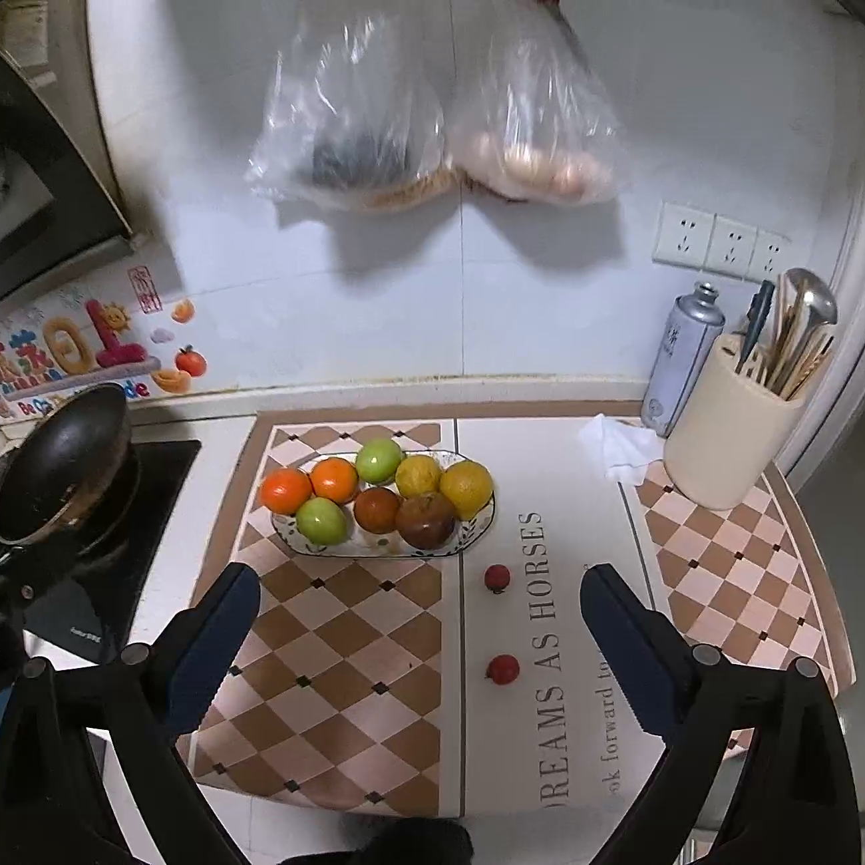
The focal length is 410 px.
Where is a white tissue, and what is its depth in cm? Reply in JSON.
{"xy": [619, 452], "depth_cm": 54.0}
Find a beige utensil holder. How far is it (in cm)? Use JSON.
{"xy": [733, 424], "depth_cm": 38.4}
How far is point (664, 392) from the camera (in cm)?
52.5
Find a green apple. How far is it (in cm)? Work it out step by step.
Location: (378, 458)
Endpoints: (366, 481), (389, 439)
Span in pixels = sqrt((389 - 366)^2 + (481 - 439)^2) = 48 px
Physical span: about 5.8 cm
Depth = focal length * physical span / span in pixels = 410 * 5.8 / 48 = 49.5 cm
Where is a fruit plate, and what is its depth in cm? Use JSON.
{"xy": [363, 545], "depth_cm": 47.3}
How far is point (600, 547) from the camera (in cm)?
45.5
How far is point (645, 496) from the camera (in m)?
0.499
